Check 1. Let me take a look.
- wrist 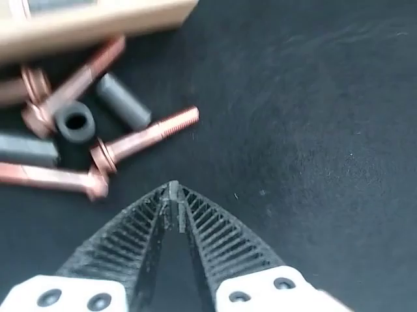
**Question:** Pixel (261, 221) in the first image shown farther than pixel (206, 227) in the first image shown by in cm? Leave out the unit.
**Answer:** 11.8

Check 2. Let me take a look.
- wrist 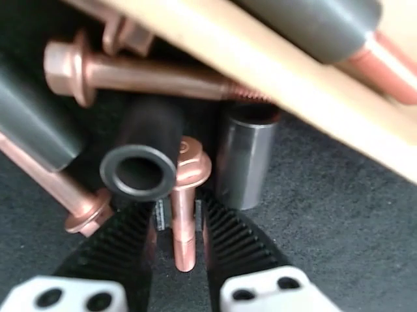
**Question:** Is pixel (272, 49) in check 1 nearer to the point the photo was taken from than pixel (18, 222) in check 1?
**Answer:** No

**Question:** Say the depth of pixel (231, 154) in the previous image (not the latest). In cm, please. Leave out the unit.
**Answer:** 22.0

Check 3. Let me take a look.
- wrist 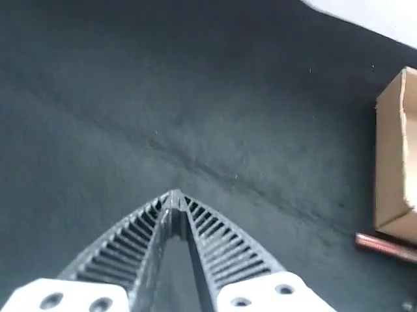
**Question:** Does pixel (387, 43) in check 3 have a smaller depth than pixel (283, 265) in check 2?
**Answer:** No

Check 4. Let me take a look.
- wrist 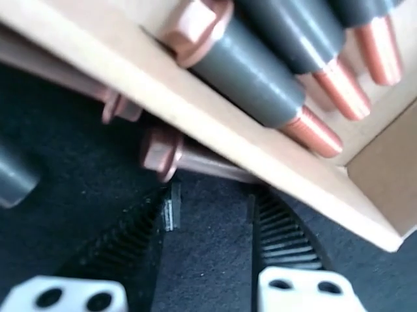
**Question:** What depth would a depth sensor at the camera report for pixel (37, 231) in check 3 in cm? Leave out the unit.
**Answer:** 18.4

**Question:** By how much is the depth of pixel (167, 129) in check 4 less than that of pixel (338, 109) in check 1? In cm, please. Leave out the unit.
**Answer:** 13.6

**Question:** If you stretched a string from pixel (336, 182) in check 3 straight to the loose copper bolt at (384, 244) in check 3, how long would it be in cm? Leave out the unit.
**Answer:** 5.4

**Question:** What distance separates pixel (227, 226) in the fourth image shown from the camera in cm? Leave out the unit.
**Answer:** 13.5

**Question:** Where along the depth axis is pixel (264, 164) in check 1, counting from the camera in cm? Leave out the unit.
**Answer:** 22.6

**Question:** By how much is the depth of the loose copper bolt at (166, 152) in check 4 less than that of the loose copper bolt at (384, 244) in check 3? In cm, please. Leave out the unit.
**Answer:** 9.2

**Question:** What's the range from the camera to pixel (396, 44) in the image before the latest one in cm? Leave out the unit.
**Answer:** 36.6

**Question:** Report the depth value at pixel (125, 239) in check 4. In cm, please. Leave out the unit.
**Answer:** 9.5

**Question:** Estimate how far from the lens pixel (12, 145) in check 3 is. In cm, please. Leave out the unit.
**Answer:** 22.3

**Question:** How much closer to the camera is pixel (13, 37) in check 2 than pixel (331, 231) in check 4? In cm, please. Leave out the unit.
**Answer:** 4.3

